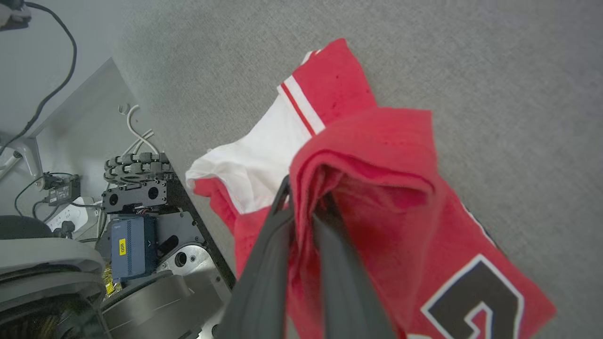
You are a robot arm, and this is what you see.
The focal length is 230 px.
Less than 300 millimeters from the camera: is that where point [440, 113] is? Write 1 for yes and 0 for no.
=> 1
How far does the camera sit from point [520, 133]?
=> 149 millimeters
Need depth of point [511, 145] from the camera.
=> 149 millimeters
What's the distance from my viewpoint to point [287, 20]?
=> 215 millimeters
